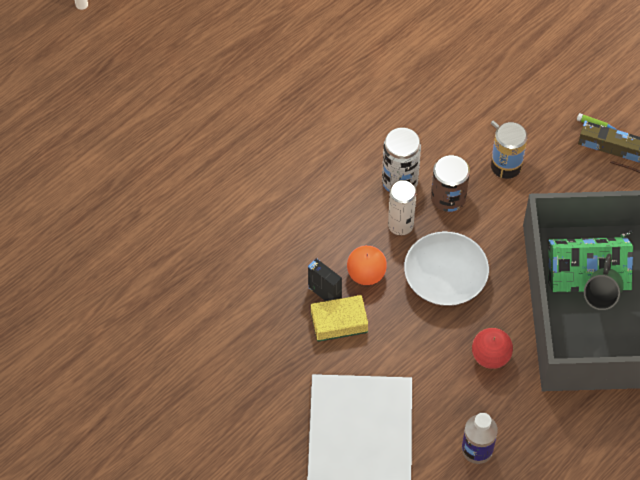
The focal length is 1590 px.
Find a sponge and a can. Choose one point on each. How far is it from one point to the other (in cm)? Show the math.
Sponge: at (339, 318), depth ≈ 314.5 cm
Can: at (450, 183), depth ≈ 322.3 cm
Offset across the image ≈ 35.1 cm
Depth offset = 322.3 − 314.5 = 7.8 cm
Total distance = √(offset across the image² + depth offset²) = √(35.1² + 7.8²) = 36.0 cm
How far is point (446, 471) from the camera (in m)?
3.02
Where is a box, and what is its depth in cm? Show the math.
Position in the image: (585, 260)
Edges: (548, 265), (632, 263)
Size in the image = √((632 − 548)² + (265 − 263)²) = 84 px
Physical size ≈ 16.5 cm
Distance from the camera = focal length × physical size ÷ size in the image = 1590 × 16.5 ÷ 84 = 312.3 cm
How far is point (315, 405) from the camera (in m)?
3.07
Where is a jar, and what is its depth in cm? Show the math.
Position in the image: (401, 157)
Edges: (400, 180), (403, 128)
Size in the image = √((403 − 400)² + (180 − 128)²) = 52 px
Physical size ≈ 10.9 cm
Distance from the camera = focal length × physical size ÷ size in the image = 1590 × 10.9 ÷ 52 = 333.3 cm
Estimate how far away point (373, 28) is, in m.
3.56
